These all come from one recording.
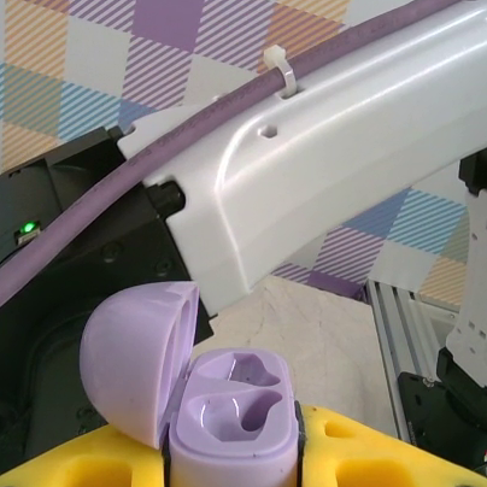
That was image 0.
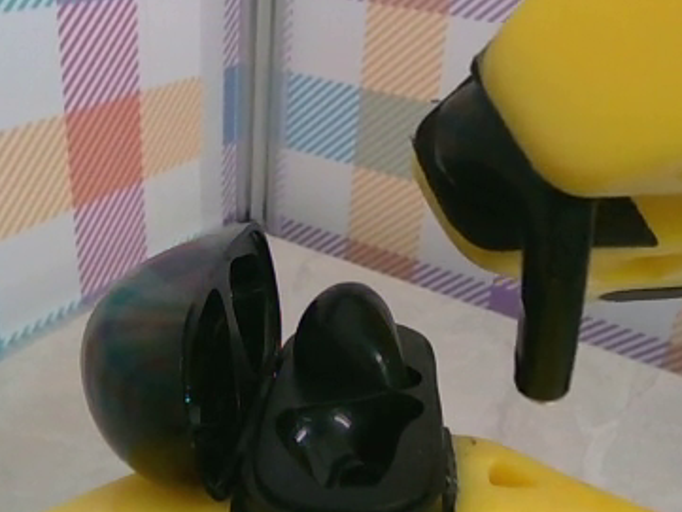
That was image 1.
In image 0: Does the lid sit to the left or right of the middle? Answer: left
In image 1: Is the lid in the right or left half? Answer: left
